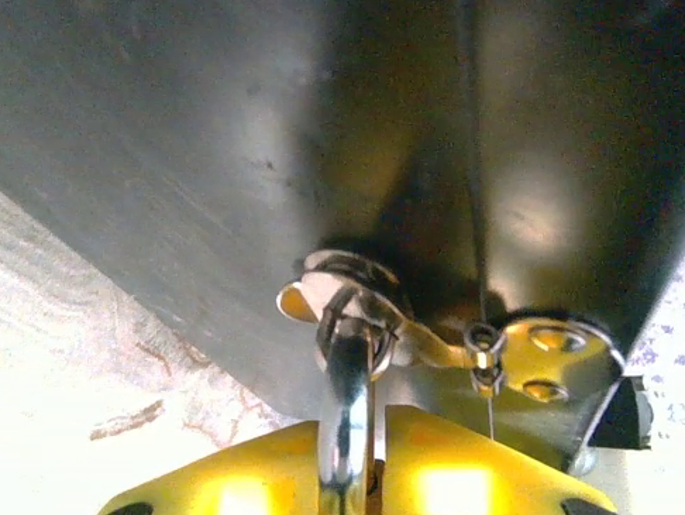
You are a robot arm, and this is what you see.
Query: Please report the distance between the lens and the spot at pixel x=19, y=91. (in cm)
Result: 6.4 cm.
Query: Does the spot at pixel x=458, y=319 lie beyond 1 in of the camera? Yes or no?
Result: Yes.
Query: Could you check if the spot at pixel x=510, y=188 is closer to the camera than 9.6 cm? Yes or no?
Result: Yes.
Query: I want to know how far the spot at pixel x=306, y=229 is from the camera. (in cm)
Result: 7.1 cm.
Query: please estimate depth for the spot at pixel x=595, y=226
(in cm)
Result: 5.4 cm.
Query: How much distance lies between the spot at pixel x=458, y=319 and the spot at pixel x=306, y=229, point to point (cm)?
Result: 2.5 cm.
